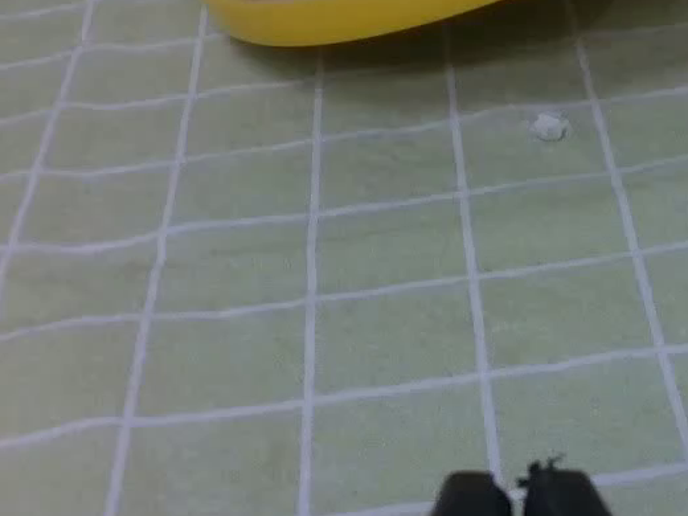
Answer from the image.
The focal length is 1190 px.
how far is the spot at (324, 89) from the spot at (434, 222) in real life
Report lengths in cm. Around 9.1 centimeters.
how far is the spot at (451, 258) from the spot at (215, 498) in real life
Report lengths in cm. Around 9.9 centimeters.
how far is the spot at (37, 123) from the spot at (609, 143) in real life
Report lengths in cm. Around 20.7 centimeters.
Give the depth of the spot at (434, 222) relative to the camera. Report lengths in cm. I'd estimate 36.3 centimeters.
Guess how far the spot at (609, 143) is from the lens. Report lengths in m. The camera is 0.374 meters from the spot at (609, 143).
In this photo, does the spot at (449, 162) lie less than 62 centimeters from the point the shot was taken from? Yes
